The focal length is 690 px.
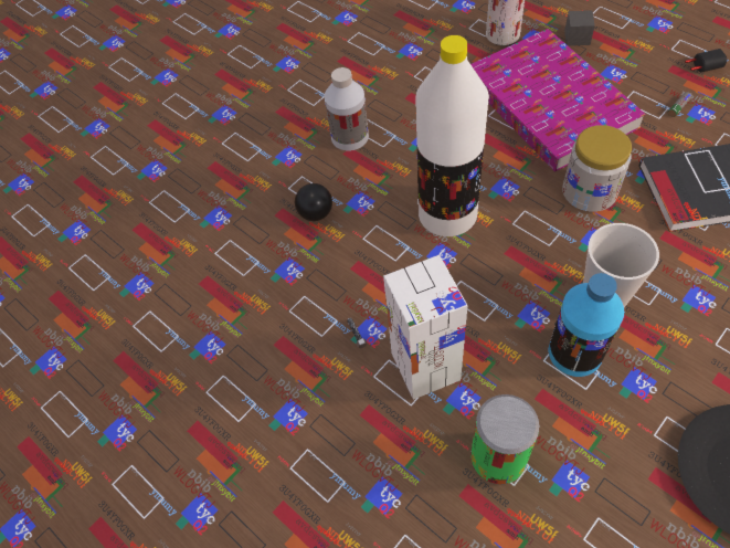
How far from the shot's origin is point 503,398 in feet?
2.448

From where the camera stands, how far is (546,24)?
1.244 meters

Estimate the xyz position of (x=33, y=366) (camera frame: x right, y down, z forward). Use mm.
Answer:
(-456, 127, 953)

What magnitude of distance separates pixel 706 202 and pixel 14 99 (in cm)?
116.9

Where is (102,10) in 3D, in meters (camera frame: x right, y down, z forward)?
(-0.520, -0.521, 1.369)

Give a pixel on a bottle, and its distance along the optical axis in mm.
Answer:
[586,326], 781 mm

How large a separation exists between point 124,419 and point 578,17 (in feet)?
3.186

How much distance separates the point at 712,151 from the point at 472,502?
64.1cm

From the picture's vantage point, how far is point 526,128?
1.079m

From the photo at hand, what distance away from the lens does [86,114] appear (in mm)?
1213

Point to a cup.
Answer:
[622,256]

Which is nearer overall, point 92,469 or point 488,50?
point 92,469

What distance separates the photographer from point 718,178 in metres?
1.007

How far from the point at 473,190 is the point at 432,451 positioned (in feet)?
1.152

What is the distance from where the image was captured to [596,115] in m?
1.078

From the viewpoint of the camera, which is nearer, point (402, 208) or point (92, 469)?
point (92, 469)

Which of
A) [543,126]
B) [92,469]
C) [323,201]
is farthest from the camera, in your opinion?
[543,126]

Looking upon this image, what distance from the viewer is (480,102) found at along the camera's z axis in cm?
81.9

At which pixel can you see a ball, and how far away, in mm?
[313, 201], 1003 mm

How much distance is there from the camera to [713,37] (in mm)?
1193
